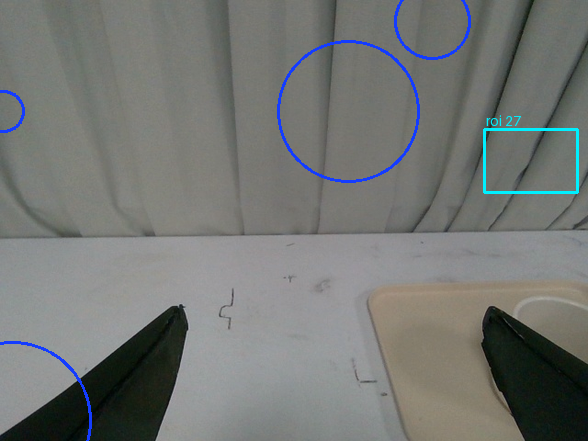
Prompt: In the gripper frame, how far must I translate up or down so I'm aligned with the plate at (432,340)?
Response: Down: 9.7 inches.

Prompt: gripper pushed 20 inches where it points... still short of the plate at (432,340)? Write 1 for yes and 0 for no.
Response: 0

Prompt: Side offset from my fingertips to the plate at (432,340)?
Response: Right: 5.8 inches.

